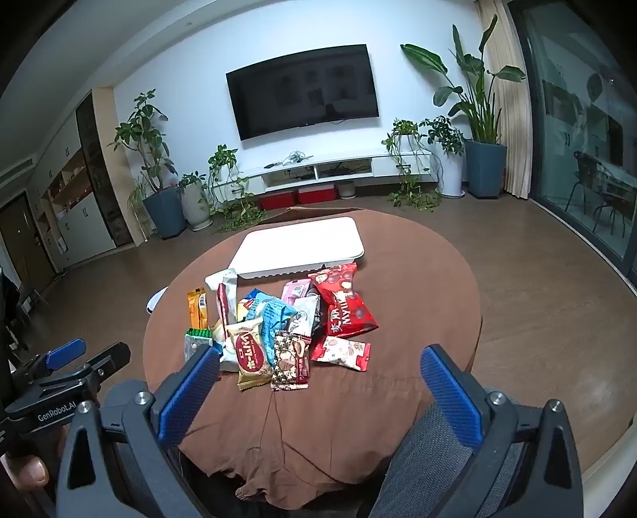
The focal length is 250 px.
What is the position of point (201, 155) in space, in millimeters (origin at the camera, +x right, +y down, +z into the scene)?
(-1150, -1171, 1933)

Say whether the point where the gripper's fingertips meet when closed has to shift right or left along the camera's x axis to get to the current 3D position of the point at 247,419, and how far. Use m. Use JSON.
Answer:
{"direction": "left", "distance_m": 0.085}

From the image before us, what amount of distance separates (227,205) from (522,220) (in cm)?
247.3

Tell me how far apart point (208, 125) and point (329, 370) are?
7.893 feet

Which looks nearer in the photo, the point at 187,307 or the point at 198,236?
the point at 187,307

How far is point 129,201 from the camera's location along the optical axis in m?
2.008

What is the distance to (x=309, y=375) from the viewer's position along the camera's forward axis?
275mm

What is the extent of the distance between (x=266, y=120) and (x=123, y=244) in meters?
2.210

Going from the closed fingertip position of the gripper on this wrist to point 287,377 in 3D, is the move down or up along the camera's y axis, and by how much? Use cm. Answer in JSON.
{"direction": "down", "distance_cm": 7.9}

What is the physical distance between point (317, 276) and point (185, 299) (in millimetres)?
295

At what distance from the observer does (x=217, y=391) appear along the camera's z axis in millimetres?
270

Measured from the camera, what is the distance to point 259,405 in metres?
0.250

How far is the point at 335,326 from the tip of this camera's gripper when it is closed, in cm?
17.8

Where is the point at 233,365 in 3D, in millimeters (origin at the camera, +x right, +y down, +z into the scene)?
(-110, 111, 280)

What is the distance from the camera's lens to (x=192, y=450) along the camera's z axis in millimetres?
203

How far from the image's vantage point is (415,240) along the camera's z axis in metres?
0.500

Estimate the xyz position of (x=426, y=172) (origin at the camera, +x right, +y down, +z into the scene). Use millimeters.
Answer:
(858, -847, 1714)

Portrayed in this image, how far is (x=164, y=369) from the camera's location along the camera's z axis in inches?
12.10

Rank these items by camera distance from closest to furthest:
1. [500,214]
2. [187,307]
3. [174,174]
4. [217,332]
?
[217,332] < [187,307] < [500,214] < [174,174]

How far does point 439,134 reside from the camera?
5.073 feet

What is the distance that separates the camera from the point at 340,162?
1.911 meters

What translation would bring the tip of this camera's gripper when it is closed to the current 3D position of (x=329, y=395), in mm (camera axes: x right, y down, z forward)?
(9, 96, 123)

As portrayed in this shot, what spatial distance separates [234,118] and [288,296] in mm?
2171

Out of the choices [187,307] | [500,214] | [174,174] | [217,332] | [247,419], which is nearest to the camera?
[247,419]

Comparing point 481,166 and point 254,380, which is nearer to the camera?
point 254,380

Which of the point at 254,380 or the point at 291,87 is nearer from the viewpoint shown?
the point at 254,380

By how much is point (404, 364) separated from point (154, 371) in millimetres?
374
